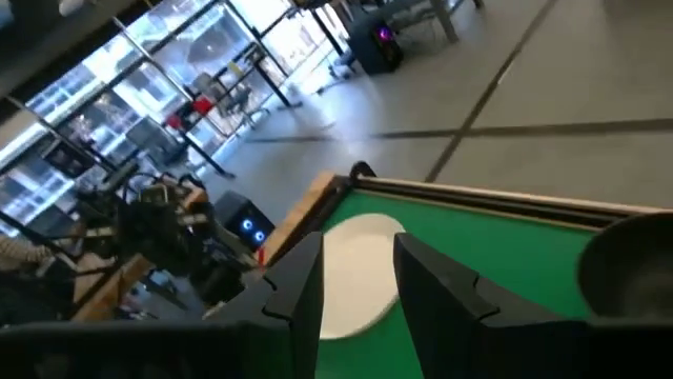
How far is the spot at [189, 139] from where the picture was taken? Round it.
4.36 m
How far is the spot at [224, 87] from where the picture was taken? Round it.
4.29 m
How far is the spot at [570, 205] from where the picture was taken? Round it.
0.48 m
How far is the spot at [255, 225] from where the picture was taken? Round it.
2.22 m
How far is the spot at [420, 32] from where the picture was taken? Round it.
3.46 m
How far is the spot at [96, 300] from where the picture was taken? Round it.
1.42 m
